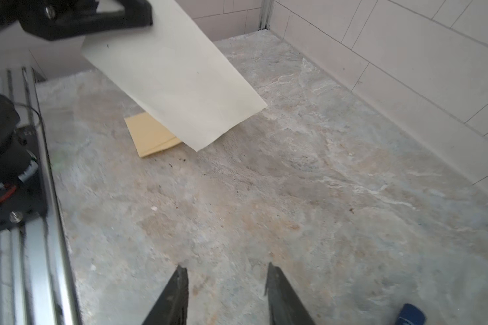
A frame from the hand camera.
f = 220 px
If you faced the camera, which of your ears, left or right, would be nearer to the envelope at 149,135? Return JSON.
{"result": "right"}

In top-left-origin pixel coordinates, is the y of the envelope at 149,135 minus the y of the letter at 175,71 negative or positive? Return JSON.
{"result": "positive"}

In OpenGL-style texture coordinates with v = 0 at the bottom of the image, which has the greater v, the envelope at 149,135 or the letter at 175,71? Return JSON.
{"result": "the letter"}

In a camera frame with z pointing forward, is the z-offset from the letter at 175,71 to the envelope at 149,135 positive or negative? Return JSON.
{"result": "positive"}

